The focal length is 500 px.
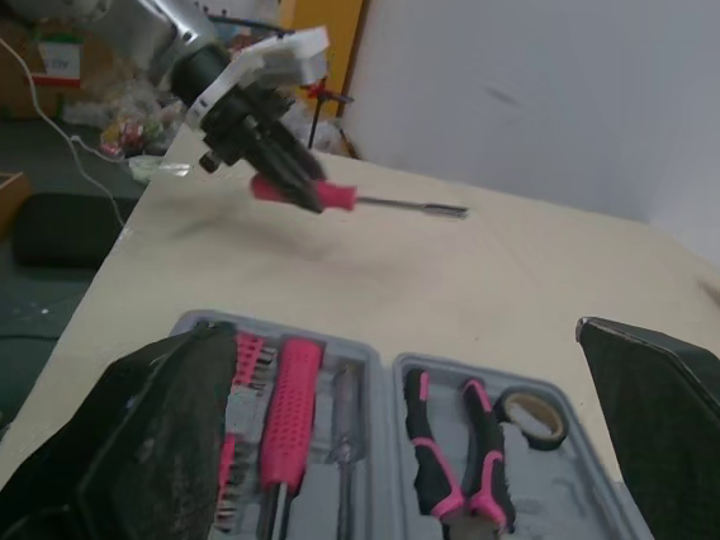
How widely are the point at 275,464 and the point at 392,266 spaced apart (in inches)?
10.24

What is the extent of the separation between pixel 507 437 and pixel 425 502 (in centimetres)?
7.7

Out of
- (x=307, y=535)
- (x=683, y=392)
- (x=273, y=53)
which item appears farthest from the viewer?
(x=273, y=53)

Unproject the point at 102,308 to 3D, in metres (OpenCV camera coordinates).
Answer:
(-0.157, 0.023, 0.307)

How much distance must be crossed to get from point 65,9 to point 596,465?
0.42 metres

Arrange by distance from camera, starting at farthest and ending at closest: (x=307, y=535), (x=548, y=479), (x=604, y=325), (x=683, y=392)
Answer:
(x=548, y=479) > (x=307, y=535) > (x=604, y=325) > (x=683, y=392)

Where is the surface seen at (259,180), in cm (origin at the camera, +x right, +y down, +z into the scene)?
(-7.9, -7.0, 39.5)

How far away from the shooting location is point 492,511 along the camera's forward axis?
222 mm

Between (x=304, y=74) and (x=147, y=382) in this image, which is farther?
(x=304, y=74)

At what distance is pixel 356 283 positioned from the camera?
16.11 inches

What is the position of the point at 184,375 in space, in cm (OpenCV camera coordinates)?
(-2.6, 1.6, 7.4)

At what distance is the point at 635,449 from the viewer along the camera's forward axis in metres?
0.08

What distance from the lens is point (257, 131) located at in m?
0.36

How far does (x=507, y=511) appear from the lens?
0.23m

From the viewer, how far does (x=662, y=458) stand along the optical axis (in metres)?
0.07

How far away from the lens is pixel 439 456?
0.804ft

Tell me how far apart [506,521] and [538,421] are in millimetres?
88

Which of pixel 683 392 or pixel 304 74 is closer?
pixel 683 392

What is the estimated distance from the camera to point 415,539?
0.668 feet

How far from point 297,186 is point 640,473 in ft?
1.10

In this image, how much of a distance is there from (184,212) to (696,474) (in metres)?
0.43

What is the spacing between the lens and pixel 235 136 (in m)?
0.36

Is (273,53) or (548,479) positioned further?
(273,53)
